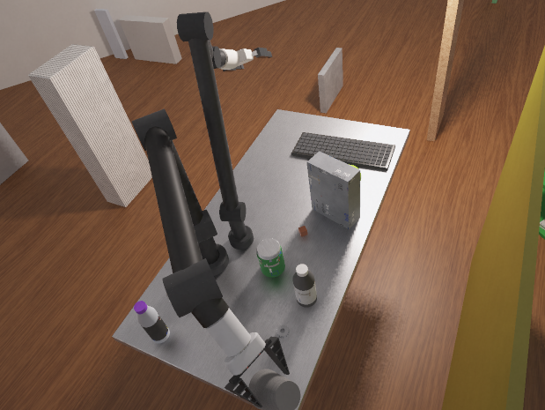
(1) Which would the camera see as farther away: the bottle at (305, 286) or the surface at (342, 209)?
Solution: The surface at (342, 209)
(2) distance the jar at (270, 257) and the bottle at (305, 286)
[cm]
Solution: About 13.6 centimetres
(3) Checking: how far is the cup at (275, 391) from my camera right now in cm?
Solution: About 75.8 centimetres
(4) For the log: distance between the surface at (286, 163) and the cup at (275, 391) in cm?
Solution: About 93.6 centimetres
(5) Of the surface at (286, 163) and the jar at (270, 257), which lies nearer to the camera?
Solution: The jar at (270, 257)
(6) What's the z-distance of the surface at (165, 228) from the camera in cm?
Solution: About 83.4 centimetres
